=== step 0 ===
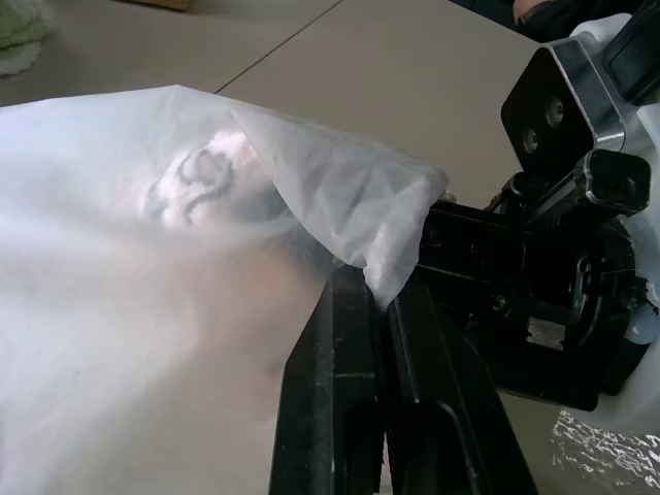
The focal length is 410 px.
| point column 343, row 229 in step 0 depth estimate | 8.7cm. |
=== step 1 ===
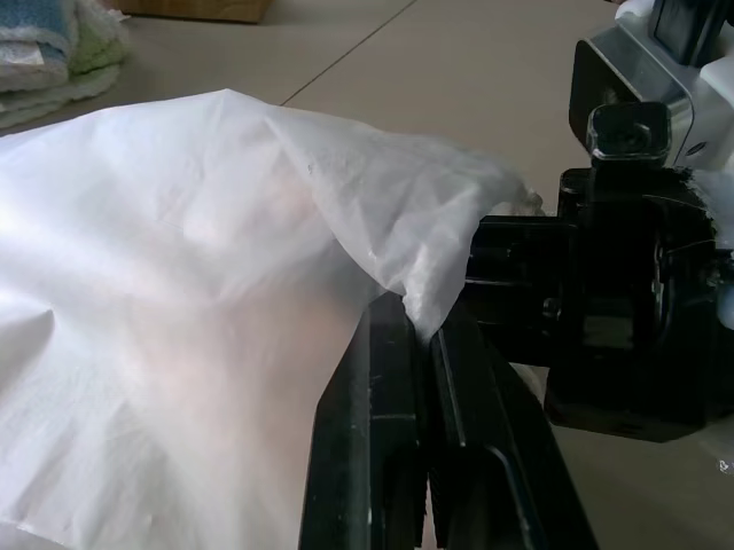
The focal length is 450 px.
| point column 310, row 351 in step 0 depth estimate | 6.5cm. |
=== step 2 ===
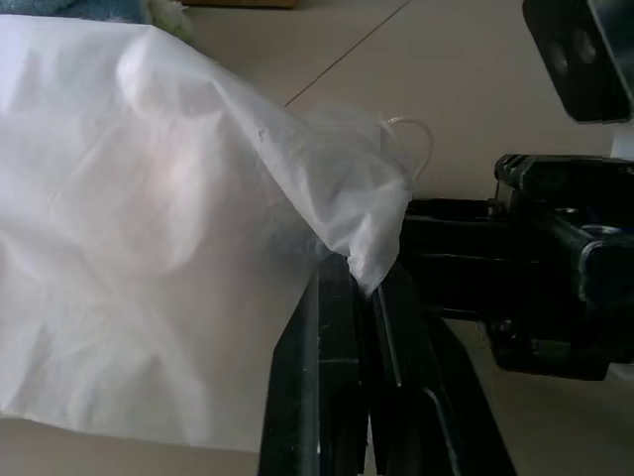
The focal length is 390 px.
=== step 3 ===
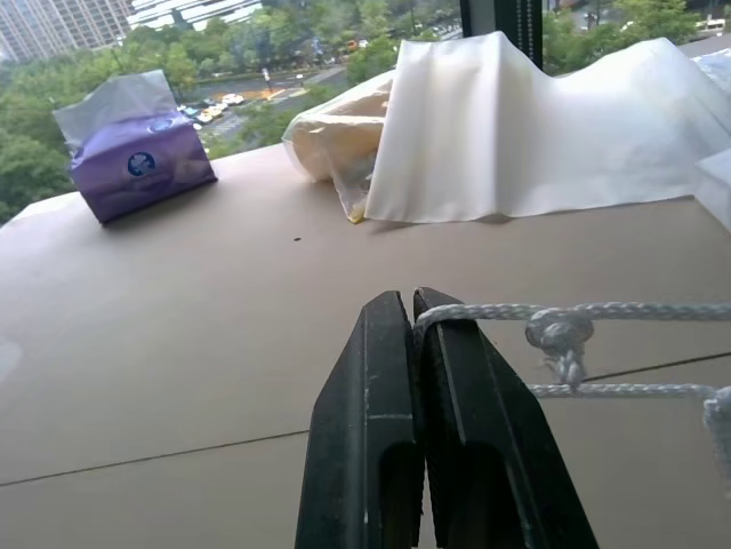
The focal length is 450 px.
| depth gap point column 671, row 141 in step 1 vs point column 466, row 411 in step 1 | 4.1cm. |
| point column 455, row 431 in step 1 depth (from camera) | 5.9cm. |
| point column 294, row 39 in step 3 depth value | 94.6cm. |
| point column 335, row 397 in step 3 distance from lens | 6.5cm. |
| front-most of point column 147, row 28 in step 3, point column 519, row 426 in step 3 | Point column 519, row 426 in step 3. |
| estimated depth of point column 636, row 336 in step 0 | 9.9cm. |
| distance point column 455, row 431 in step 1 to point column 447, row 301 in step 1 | 2.6cm. |
